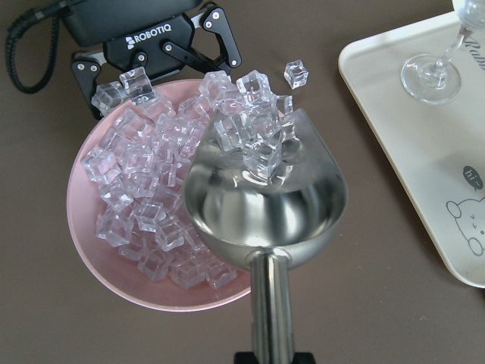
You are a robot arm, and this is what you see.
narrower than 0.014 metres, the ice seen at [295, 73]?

no

